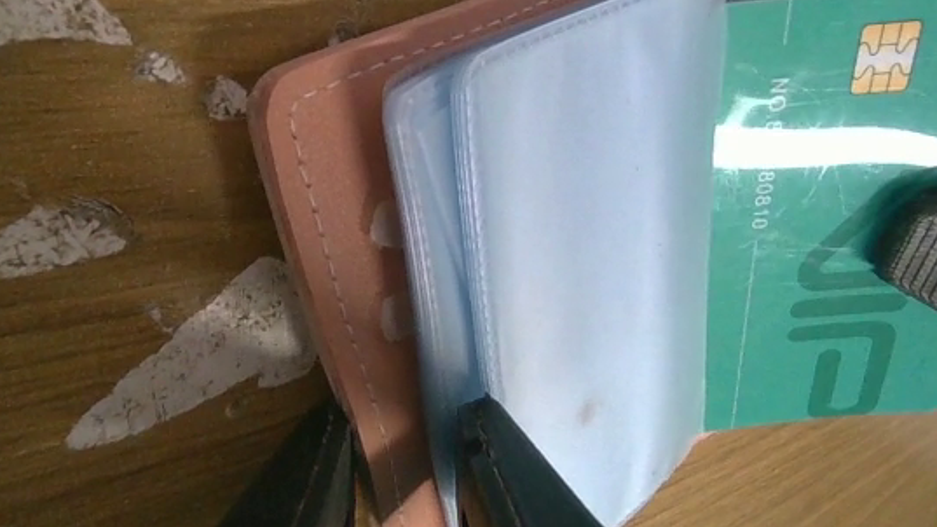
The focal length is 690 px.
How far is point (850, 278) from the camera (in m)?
0.120
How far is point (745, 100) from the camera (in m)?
0.104
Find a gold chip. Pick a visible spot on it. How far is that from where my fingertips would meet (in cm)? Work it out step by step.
Where the fingertips would meet: at (406, 444), depth ≈ 9.5 cm
Gold chip: at (887, 58), depth ≈ 10.2 cm
Ahead = object depth - fingertip depth = 10.2 - 9.5 = 0.7 cm
Right of the fingertips ≈ 7.3 cm
Down from the fingertips ≈ -5.5 cm
Distance = √(ahead² + right² + down²) = √(0.7² + 7.3² + (-5.5)²) = 9.2 cm
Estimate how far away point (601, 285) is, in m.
0.102
